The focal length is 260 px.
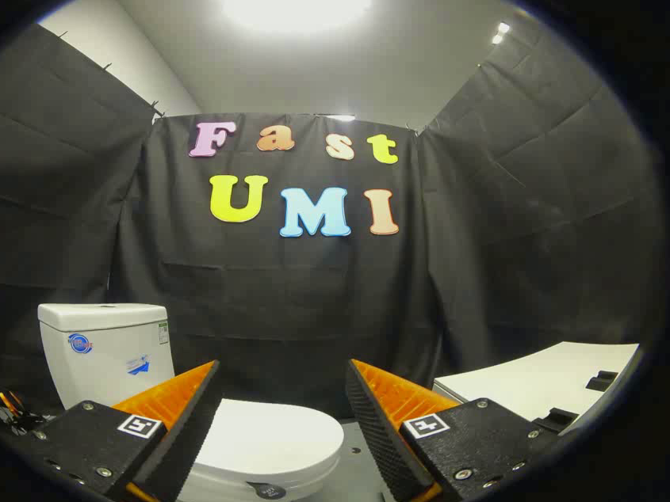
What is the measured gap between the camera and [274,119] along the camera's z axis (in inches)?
58.89

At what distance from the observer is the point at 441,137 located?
124.9 cm

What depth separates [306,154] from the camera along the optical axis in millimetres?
1425

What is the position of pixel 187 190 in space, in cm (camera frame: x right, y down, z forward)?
(-80.2, -39.2, 120.5)

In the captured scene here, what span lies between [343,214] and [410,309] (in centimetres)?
65.1

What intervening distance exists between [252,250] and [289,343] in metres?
0.56

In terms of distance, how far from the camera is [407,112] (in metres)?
2.26

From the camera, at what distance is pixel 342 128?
1.53 meters

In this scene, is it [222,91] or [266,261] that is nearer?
[266,261]

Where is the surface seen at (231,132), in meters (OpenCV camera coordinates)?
(-0.642, -0.902, 1.405)

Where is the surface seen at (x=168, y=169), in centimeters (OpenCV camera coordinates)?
(-95.9, -56.7, 119.6)

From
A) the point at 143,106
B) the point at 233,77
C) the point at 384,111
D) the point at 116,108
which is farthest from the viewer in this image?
the point at 384,111

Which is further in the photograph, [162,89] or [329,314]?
[162,89]

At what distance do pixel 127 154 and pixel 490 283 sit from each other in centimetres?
199.8

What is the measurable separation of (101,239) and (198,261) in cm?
59.2

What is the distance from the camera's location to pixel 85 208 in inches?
30.94

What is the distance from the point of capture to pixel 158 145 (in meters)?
1.20

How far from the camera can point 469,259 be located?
37.64 inches

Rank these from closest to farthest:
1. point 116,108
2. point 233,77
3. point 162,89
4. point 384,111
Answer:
point 116,108 → point 162,89 → point 233,77 → point 384,111

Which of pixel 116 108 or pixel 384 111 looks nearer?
pixel 116 108

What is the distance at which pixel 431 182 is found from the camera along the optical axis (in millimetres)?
1291

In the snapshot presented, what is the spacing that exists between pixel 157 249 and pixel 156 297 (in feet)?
0.95

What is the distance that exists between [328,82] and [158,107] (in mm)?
1616
